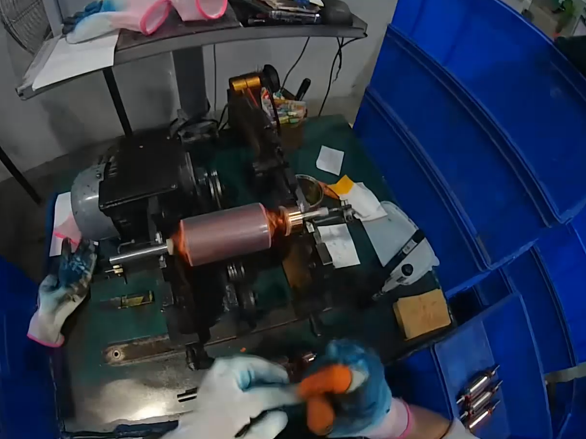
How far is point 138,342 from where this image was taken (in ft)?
1.18

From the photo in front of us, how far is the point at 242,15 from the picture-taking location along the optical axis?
34.6 centimetres

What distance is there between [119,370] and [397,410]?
1.234ft

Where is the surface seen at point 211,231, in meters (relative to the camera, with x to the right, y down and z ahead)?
(-0.075, 0.010, 0.269)

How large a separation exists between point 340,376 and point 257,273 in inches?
10.09

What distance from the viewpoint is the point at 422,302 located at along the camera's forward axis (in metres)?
0.46

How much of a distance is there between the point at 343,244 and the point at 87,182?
0.41 metres

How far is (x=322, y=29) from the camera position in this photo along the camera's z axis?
35.7cm

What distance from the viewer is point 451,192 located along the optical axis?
1.573 feet

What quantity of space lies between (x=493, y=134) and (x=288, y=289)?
0.39m

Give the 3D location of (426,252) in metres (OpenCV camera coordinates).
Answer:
(0.241, 0.056, 0.498)

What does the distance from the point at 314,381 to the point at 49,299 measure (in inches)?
16.00

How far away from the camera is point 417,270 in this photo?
0.49 m

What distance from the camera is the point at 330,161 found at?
0.61m

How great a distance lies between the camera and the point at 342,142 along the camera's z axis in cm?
65.1

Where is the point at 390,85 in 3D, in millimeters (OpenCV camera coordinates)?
(200, -269, 537)

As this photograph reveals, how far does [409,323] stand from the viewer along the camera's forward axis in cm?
44.0

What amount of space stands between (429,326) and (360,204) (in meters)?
0.25
